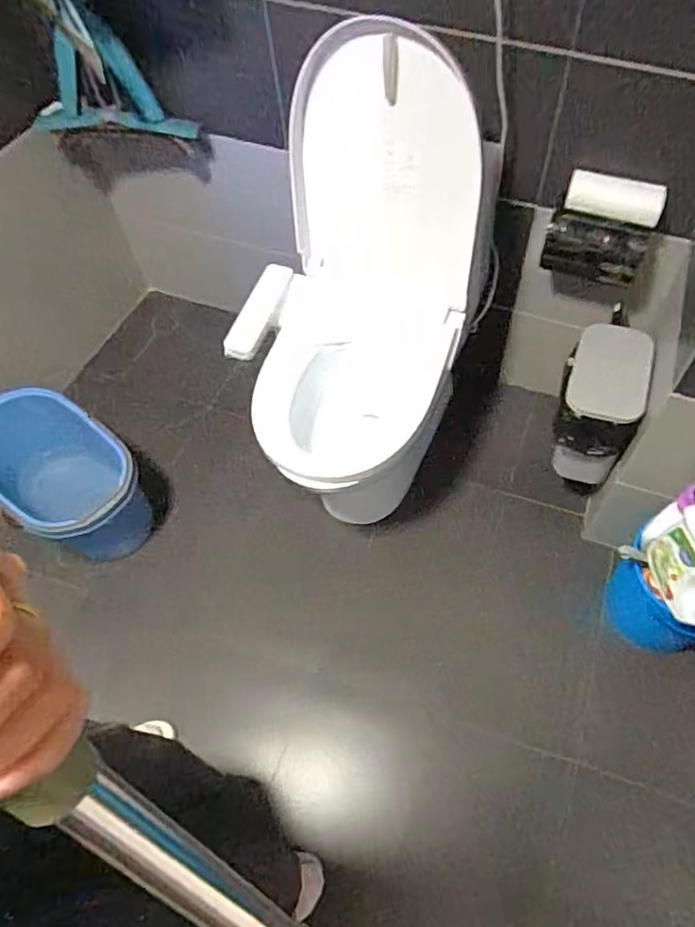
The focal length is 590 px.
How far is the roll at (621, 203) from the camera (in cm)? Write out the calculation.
Opposite edges: (567, 189), (664, 208)
Real span ≈ 19.9 cm
Span in the image = sqrt((664 - 567)^2 + (208 - 189)^2) = 99 px
Depth = focal length * real span / span in the image = 590 * 19.9 / 99 = 118.6 cm
